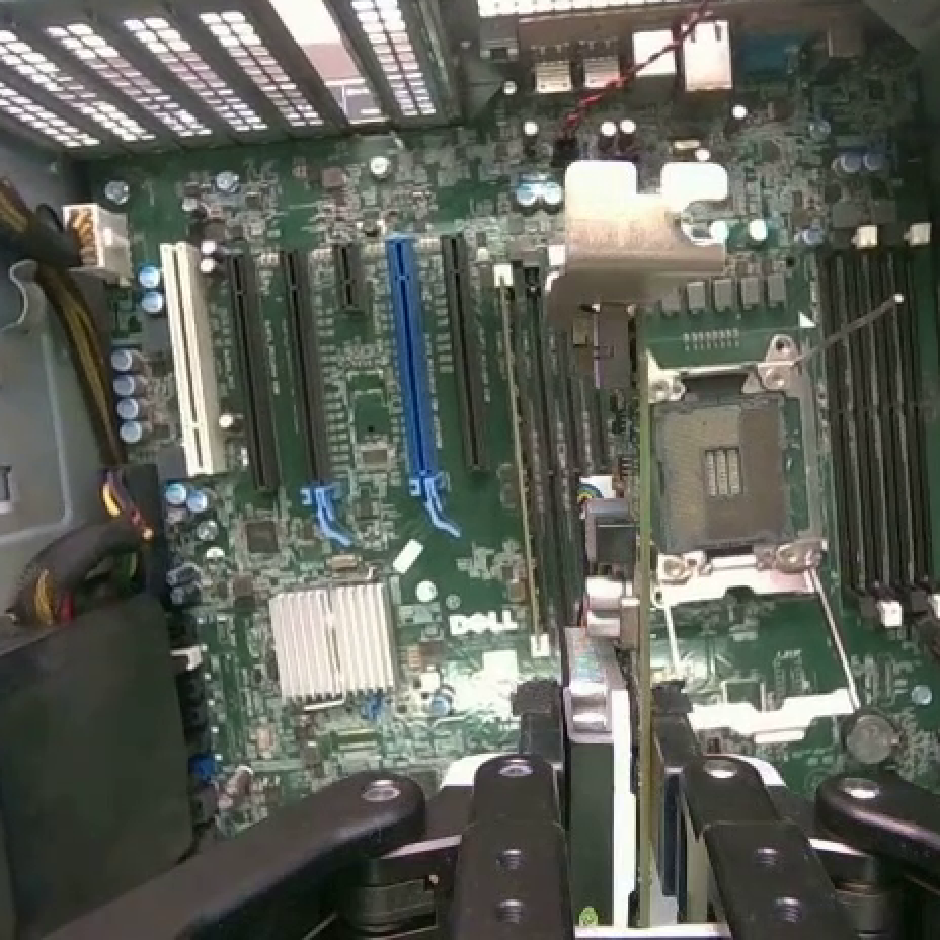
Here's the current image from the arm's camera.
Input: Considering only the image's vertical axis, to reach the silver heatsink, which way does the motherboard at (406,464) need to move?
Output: down
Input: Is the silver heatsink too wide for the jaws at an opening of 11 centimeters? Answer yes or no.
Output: no
